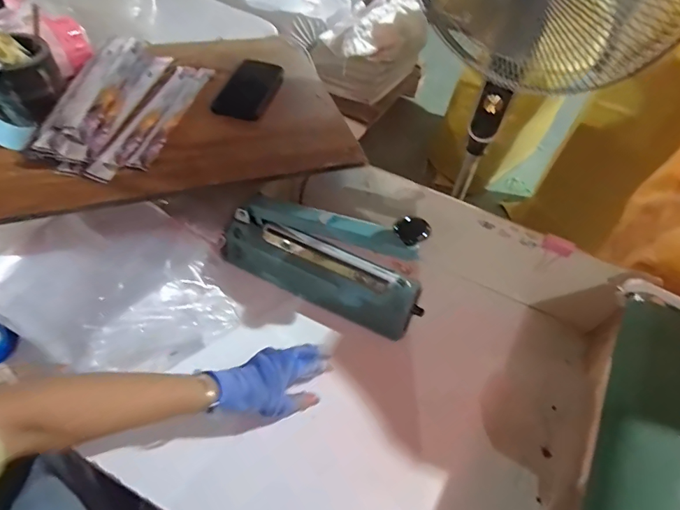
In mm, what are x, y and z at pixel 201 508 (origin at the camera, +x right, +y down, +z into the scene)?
(-161, 294, 503)

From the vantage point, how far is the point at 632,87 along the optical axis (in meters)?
1.054

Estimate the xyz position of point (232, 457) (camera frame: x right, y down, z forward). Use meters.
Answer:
(-0.134, 0.251, 0.537)

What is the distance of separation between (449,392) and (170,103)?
0.623m

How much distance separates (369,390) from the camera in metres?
0.629

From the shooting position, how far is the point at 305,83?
0.780 metres

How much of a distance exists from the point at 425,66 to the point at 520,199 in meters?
0.772

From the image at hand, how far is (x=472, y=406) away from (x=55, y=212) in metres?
0.619

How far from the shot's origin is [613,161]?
1167mm

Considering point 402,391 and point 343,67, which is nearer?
point 402,391

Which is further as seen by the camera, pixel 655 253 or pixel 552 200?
pixel 552 200

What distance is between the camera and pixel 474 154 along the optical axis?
863 mm

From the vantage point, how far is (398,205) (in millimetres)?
685

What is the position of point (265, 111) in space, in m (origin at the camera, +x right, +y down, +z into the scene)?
(-0.123, -0.237, 0.714)

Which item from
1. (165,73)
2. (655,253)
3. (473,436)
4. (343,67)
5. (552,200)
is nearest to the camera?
(473,436)

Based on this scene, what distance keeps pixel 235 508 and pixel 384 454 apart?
194mm

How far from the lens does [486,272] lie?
2.181 ft

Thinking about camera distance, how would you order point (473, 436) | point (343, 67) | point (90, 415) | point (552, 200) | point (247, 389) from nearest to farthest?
1. point (90, 415)
2. point (247, 389)
3. point (473, 436)
4. point (552, 200)
5. point (343, 67)

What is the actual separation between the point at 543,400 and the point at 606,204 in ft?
2.779

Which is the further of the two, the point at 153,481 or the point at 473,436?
the point at 473,436

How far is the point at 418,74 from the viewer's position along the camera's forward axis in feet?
6.239

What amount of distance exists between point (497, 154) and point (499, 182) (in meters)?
0.204

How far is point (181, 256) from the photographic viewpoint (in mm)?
629
